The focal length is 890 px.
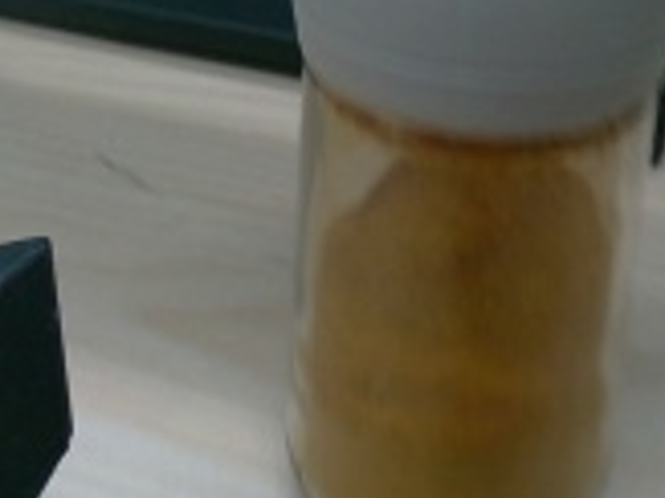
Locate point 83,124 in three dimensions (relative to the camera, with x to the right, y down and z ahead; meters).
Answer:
(-0.104, -0.053, 0.382)

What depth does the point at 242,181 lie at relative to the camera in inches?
13.72

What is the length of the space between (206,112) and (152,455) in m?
0.184

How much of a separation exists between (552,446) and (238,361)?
107mm

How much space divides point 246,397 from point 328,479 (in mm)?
55

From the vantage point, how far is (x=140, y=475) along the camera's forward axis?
0.241 m

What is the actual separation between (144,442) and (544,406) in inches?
4.45

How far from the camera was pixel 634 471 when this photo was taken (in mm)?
237

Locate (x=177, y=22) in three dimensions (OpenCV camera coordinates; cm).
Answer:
(-7.3, -10.8, 42.4)

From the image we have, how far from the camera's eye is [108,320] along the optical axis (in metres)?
0.288

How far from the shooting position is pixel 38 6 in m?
0.452

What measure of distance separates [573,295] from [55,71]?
0.309 metres

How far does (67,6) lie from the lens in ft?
1.456

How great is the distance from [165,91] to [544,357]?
265 mm

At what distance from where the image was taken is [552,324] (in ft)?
0.605

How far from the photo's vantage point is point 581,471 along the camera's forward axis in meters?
0.211

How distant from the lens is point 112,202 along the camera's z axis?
338mm

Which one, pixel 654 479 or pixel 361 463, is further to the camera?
pixel 654 479

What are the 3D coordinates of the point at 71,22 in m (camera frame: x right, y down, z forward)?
(-0.129, -0.113, 0.448)
